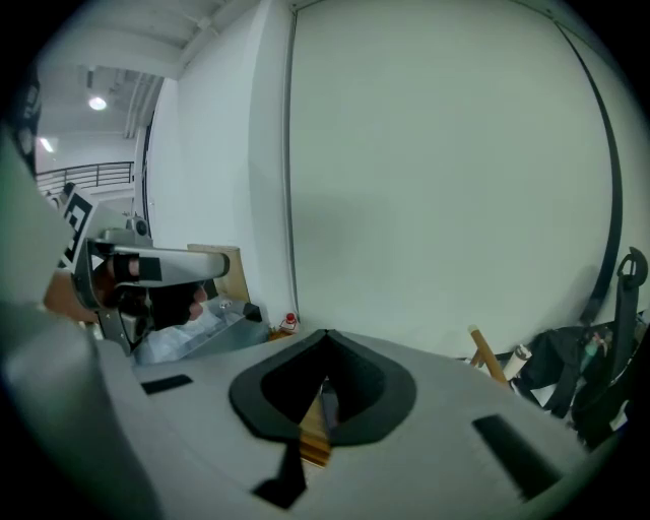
Please give distance of point (402,160) from point (445,210).
A: 890 millimetres
B: 1840 millimetres
C: 430 millimetres
D: 208 millimetres
Answer: D
Order point (210,262) and point (273,335) by distance to the camera: which is closest?
A: point (273,335)
B: point (210,262)
Answer: B
I want to know how far point (445,210) is from the camera.
A: 282 millimetres
B: 401 millimetres
Answer: B
From this vantage point, how far off is point (414,296)?
A: 1608 millimetres
B: 277 millimetres
C: 895 millimetres
D: 498 millimetres
Answer: D
Depth estimate for point (462,277), please.
A: 108 millimetres
B: 423 millimetres
C: 55 millimetres
D: 214 millimetres
Answer: B
Check whether the distance from the camera to point (402,160) exceeds 680 millimetres.
A: Yes
B: No
Answer: B
What is the distance between point (462,277) and point (210,262), measured point to point?
A: 300 millimetres
B: 654 millimetres
Answer: B
depth of point (234,246)
A: 1536 millimetres
B: 300 millimetres
C: 518 millimetres
D: 892 millimetres
Answer: C
